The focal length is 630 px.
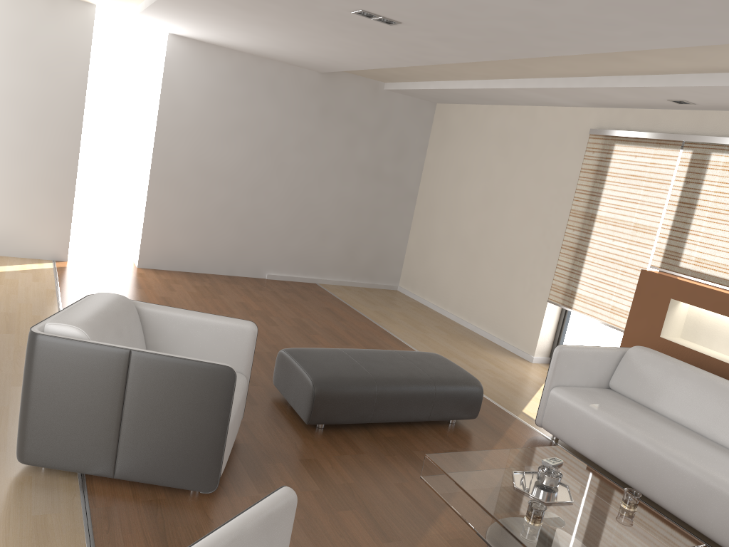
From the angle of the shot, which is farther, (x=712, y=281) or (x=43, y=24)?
(x=43, y=24)

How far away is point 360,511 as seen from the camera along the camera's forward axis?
304 centimetres

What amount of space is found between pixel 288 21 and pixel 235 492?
333 centimetres

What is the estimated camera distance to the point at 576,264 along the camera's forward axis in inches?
232

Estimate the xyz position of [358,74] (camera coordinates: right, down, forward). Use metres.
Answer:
(-0.07, -2.36, 7.48)

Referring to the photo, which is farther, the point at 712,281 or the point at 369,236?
the point at 369,236

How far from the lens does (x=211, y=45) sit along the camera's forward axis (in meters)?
6.75

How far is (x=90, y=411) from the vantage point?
2739 millimetres

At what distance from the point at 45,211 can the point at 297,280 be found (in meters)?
2.90

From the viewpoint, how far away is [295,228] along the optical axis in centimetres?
770

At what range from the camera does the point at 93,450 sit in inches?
109

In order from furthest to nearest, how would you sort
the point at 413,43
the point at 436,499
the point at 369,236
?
1. the point at 369,236
2. the point at 413,43
3. the point at 436,499

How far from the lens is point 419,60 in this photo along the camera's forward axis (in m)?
5.20

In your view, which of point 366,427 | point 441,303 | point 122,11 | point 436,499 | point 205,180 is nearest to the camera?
point 436,499

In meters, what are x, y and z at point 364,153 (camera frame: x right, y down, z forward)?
(0.00, -1.50, 7.88)

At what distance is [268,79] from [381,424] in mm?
4530

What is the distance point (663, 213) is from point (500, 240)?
1.82m

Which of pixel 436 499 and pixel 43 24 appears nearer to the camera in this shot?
pixel 436 499

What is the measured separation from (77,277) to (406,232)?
412 cm

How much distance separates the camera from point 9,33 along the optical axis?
5912mm

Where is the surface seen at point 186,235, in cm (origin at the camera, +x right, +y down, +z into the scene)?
(-201, -43, 712)

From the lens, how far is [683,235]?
496 centimetres

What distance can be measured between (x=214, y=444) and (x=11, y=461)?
37.5 inches
